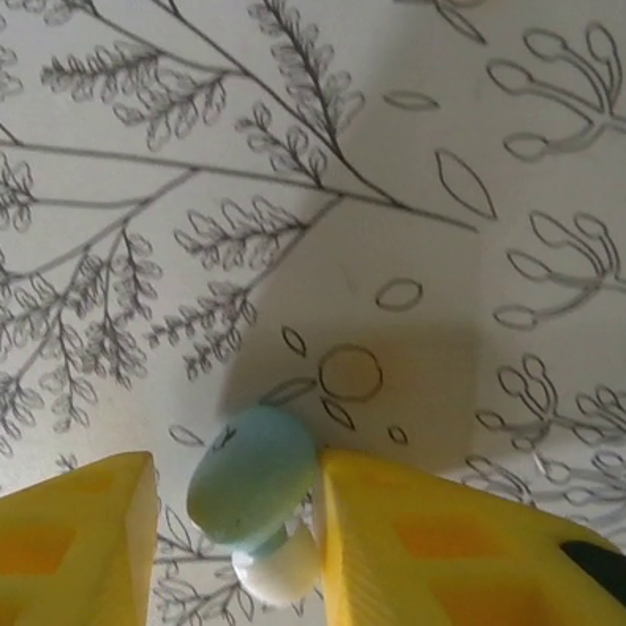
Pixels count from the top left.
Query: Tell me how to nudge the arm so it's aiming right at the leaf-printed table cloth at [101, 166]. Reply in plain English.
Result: Adjust 1.9 cm to the left and 4.4 cm up.
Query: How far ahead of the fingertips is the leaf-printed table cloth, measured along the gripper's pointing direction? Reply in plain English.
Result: Estimated 1.7 cm.
